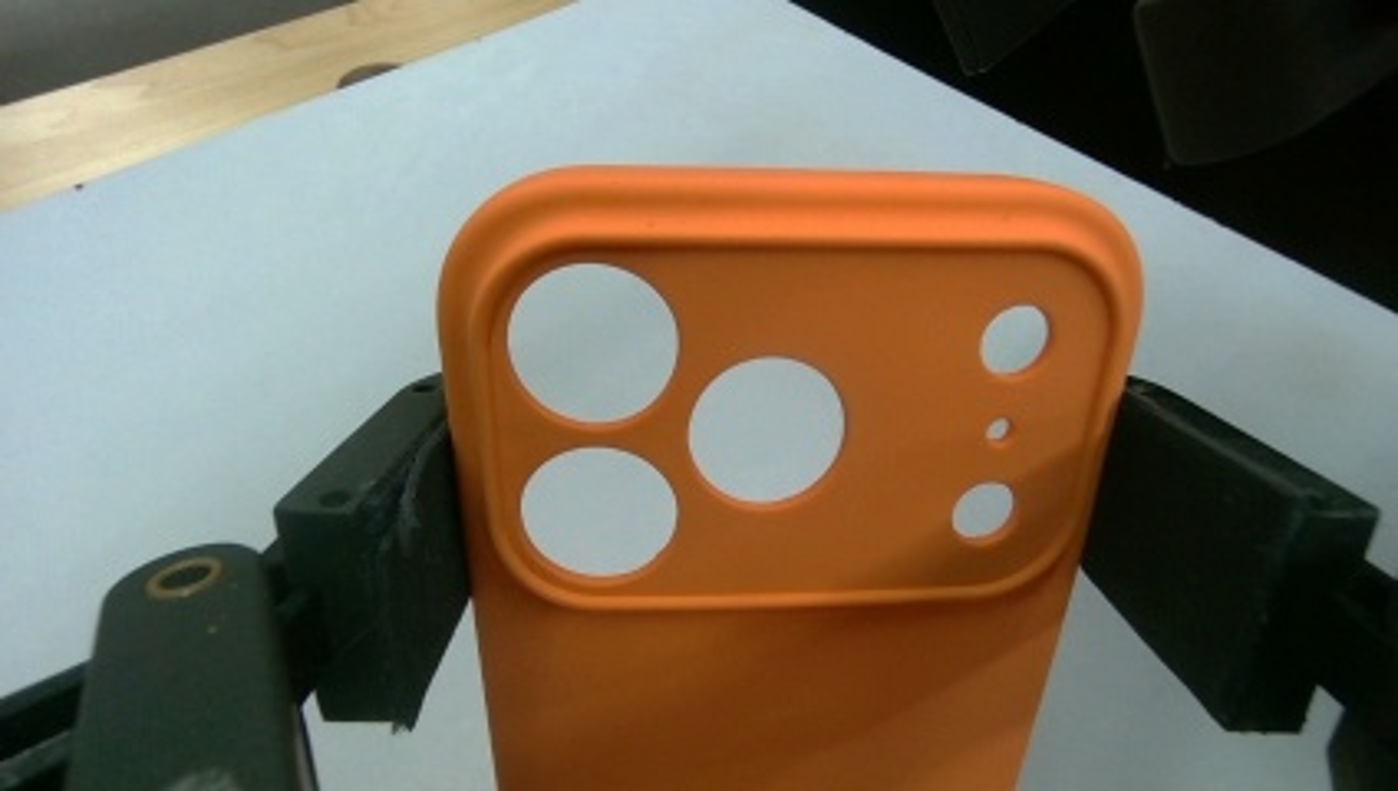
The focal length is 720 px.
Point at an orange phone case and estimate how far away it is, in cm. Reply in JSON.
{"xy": [819, 654], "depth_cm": 8.5}
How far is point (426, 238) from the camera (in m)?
0.29
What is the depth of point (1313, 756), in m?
0.22
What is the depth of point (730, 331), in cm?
6.9
